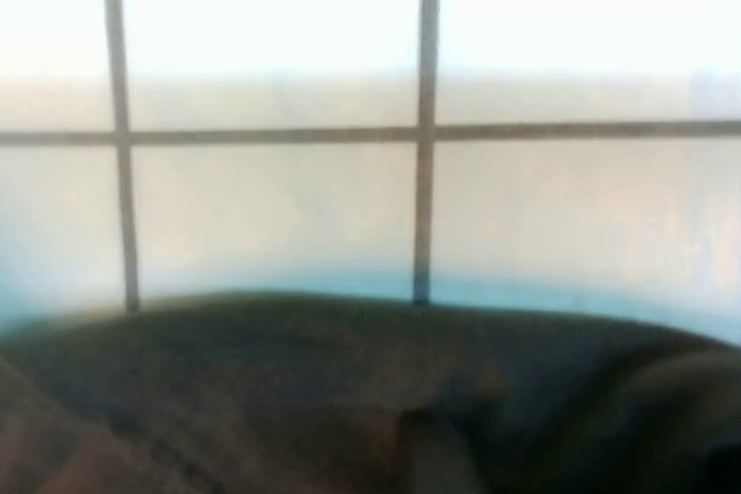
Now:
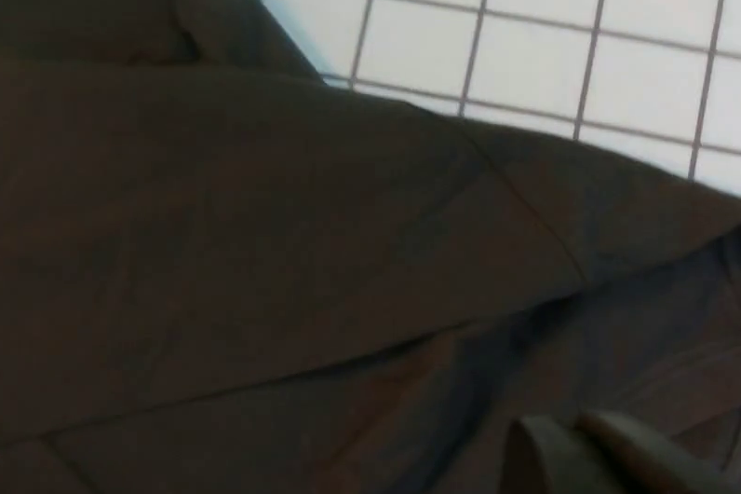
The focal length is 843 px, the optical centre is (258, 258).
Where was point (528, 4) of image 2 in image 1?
out of view
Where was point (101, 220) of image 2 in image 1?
out of view
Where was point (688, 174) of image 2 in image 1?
out of view
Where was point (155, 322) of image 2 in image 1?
out of view
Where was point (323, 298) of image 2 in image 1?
out of view
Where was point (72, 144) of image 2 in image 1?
out of view
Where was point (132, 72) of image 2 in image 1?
out of view
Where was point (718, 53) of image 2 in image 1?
out of view
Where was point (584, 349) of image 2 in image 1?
out of view
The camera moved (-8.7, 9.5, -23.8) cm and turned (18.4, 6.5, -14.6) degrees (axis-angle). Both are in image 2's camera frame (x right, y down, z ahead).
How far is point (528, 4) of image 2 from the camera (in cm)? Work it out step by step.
Match in image 1: out of view, so can't triangulate
Depth ≈ 35.5 cm
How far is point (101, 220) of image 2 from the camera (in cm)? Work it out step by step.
Match in image 1: out of view, so can't triangulate
Depth ≈ 36.0 cm
